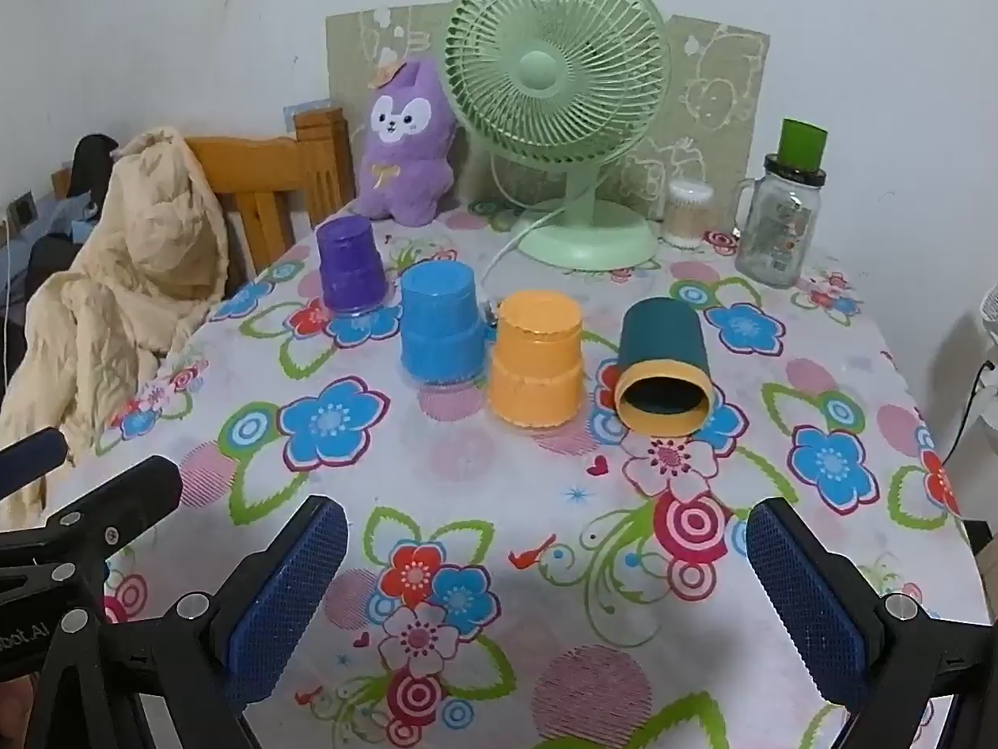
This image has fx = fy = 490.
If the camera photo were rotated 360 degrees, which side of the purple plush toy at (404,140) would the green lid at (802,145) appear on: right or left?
Right
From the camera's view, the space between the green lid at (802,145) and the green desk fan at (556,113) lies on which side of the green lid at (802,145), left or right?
Left
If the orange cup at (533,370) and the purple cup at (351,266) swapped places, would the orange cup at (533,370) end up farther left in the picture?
Yes
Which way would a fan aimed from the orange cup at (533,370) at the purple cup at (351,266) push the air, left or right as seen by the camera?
Left
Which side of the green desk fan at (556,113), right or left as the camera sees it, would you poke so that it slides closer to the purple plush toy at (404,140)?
Right
